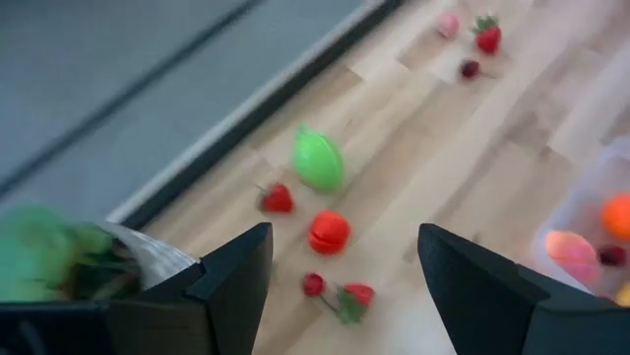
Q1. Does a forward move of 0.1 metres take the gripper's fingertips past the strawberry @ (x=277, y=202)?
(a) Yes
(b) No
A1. (b) No

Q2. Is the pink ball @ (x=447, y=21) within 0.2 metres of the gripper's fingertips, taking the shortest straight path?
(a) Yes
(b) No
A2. (b) No

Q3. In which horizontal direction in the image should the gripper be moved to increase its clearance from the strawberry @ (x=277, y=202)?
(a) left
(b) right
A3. (b) right

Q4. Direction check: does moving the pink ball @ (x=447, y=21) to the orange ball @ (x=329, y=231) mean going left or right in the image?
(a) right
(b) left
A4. (b) left

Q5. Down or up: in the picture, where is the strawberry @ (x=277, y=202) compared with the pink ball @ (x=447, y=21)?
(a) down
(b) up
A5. (a) down

